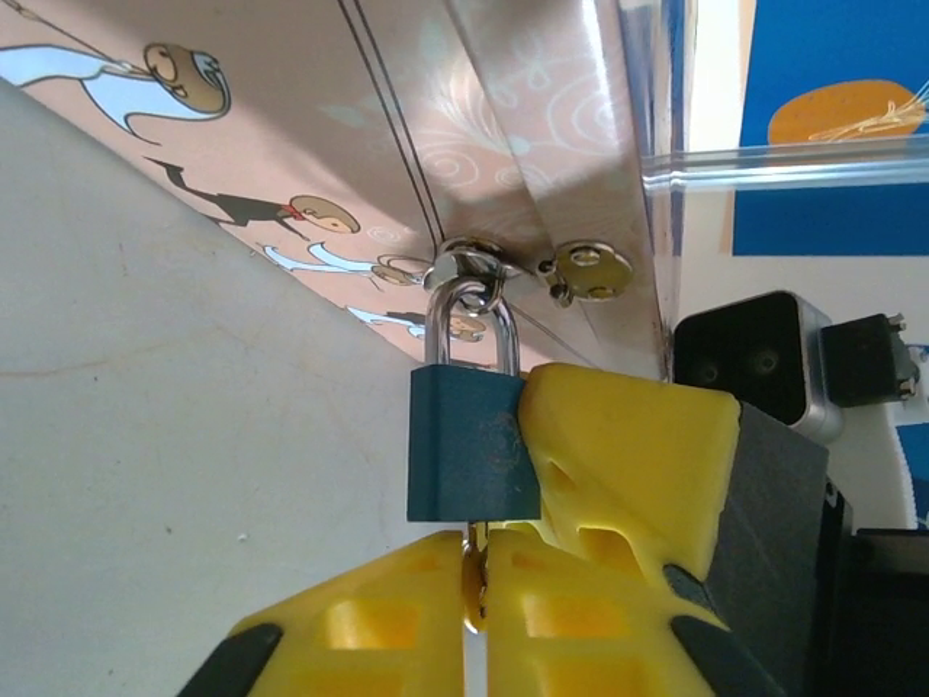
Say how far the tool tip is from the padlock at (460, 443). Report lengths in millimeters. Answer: About 20 mm.
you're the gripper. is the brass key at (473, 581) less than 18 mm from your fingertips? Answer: yes
